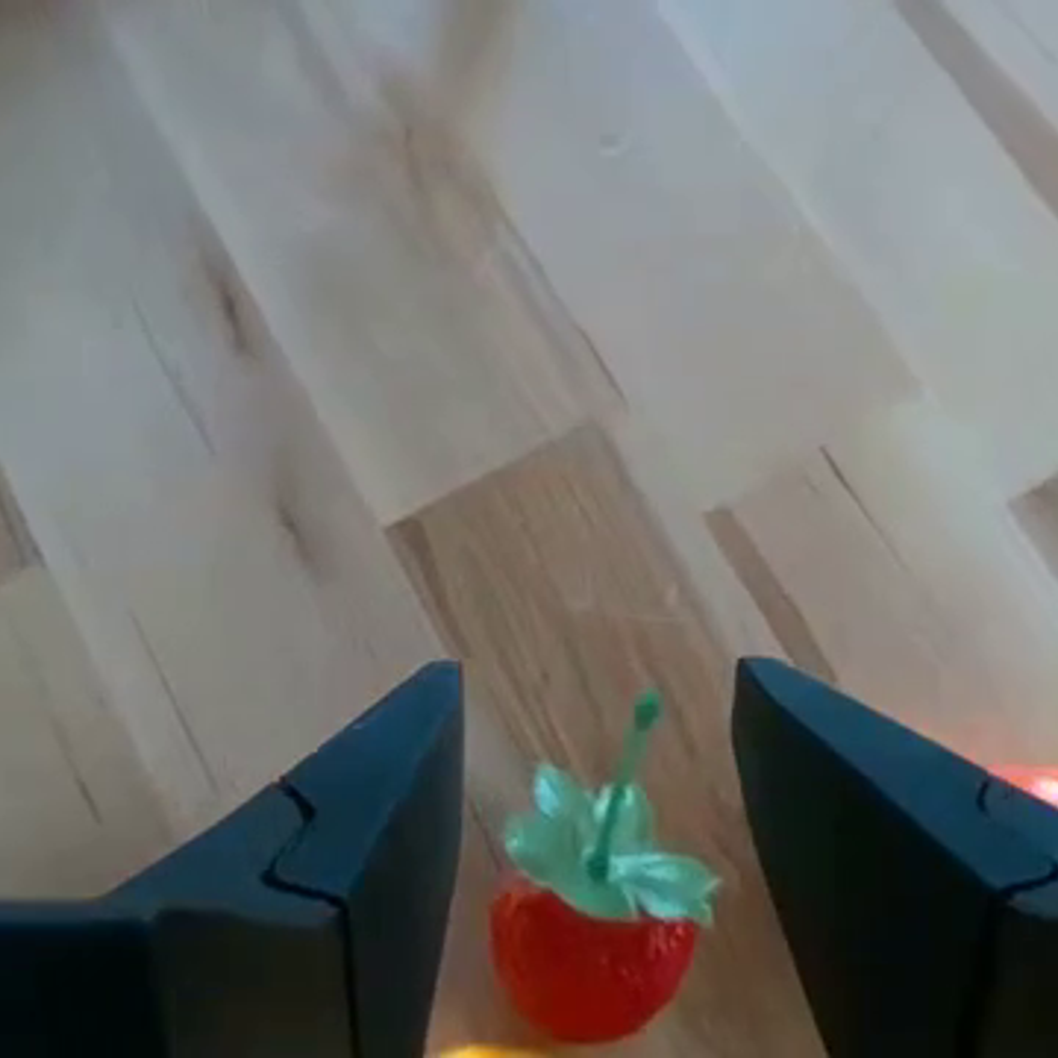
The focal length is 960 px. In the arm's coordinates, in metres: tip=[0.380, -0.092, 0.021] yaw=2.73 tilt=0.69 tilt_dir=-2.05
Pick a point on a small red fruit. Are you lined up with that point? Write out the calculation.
Small red fruit: pixel (592, 936)
Where the gripper would land if lowered vertically: (589, 719)
Gap right in the image ≈ -0.002 m
Gap up in the image ≈ -0.027 m
Image right, in the arm's axes = (cos(yaw), sin(yaw)) = (cos(2.73), sin(2.73)) = (-0.916, 0.400)
Image up, in the arm's axes = (-sin(yaw), cos(yaw)) = (-0.400, -0.916)
Move = gap right × image right + gap up × image up = -0.002 × (-0.916, 0.400) + (-0.027) × (-0.400, -0.916) = (0.013, 0.024) m
Goal = tip + move = (0.380, -0.092) + (0.013, 0.024) = (0.393, -0.068) m
Distance to move = √(0.013² + 0.024²) = 0.027 m
Lined up (within 0.02 m)? 0.027 ≥ 0.02, so no
